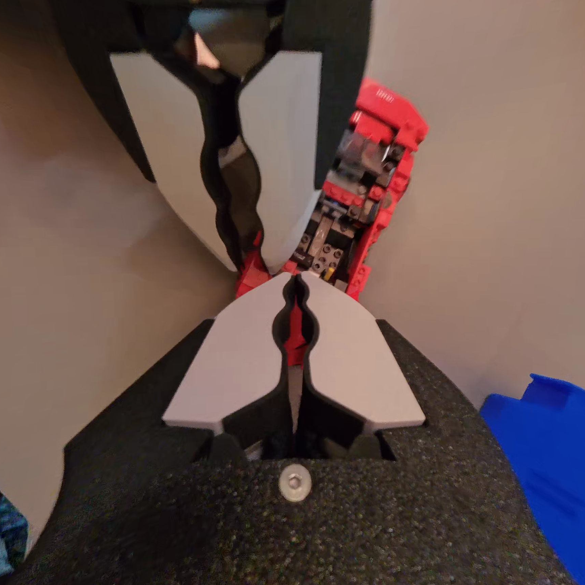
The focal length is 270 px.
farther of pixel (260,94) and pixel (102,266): pixel (102,266)
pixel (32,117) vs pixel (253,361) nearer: pixel (253,361)
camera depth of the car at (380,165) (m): 0.16
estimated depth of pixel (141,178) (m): 0.17
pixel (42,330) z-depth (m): 0.16
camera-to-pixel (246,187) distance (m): 0.18
